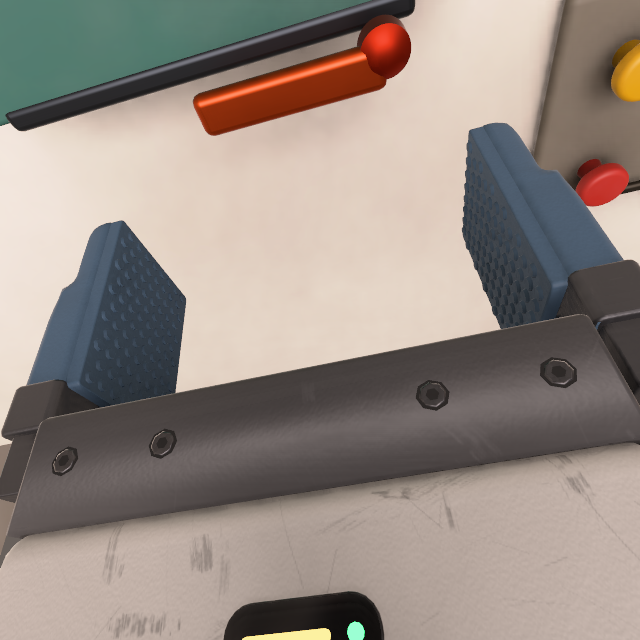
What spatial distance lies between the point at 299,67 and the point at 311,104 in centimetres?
1.4

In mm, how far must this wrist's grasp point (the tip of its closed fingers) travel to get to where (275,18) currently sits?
116

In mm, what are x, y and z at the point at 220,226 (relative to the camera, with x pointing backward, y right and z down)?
(-343, -80, -75)

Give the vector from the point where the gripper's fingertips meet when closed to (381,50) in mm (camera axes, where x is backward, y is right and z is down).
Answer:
(-32, 28, -74)

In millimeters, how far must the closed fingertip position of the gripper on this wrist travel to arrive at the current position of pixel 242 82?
83

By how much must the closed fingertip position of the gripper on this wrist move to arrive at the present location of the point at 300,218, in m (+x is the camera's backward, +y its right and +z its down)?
(-0.216, -0.011, -0.054)

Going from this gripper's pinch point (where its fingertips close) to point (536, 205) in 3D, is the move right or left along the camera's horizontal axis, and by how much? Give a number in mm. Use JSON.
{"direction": "right", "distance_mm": 49}

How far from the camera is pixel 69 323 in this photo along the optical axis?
99 mm

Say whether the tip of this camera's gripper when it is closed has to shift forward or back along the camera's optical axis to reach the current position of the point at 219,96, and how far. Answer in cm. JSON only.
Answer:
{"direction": "forward", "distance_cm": 4.3}

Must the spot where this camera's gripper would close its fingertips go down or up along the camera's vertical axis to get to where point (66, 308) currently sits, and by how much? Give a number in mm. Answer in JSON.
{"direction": "down", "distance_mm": 25}

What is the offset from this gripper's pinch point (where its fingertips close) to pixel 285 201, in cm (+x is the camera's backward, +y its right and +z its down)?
(-20.1, -2.2, -6.4)

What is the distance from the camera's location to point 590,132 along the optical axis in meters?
0.29

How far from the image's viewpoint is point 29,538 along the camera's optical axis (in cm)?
6.5

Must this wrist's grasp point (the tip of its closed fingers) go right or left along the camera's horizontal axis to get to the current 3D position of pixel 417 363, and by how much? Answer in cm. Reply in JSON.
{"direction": "right", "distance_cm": 2.0}

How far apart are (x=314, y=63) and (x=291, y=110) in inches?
0.78

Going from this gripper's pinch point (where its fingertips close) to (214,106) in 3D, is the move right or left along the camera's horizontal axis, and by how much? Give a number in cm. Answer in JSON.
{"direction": "left", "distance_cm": 3.8}

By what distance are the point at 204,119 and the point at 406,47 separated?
8.5 cm

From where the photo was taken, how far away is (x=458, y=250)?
391mm

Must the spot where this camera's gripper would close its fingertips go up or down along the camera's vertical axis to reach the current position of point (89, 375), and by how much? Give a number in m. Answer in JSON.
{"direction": "down", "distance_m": 0.040}

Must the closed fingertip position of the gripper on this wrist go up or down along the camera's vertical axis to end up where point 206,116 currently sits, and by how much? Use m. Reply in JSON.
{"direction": "up", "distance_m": 0.057}
